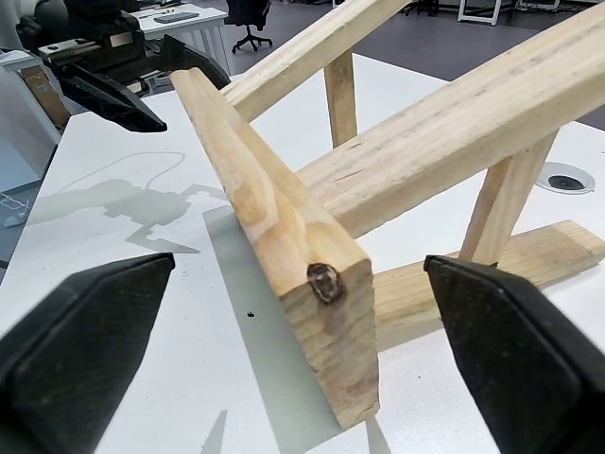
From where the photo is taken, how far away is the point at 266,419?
0.554 ft

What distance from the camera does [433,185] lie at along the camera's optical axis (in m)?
0.101

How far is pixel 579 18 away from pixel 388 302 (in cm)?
16.0

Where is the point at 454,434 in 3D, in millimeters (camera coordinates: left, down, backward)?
(-81, 101, -152)

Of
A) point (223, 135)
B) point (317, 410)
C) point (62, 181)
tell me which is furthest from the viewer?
point (62, 181)

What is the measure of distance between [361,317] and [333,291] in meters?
0.020

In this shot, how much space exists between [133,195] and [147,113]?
0.192 m

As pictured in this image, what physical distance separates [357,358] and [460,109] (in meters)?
0.099

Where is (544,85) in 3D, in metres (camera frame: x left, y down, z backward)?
(-0.083, -0.054, -0.097)

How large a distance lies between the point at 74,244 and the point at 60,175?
197mm

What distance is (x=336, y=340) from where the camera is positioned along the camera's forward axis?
94 mm

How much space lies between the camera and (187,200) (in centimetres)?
35.0

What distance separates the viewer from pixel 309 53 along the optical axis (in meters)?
0.199

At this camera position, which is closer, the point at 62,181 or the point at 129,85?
the point at 129,85

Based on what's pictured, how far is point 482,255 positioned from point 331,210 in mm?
128

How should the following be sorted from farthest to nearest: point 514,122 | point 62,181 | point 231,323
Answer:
point 62,181 > point 231,323 > point 514,122

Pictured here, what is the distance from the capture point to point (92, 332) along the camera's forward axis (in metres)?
0.062

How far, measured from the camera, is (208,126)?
5.57 inches

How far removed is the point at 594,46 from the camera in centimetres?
9.9

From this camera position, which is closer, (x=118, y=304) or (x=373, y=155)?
(x=118, y=304)

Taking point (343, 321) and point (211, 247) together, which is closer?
point (343, 321)

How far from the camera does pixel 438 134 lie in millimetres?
102

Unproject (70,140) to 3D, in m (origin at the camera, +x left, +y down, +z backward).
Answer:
(0.423, -0.189, -0.527)
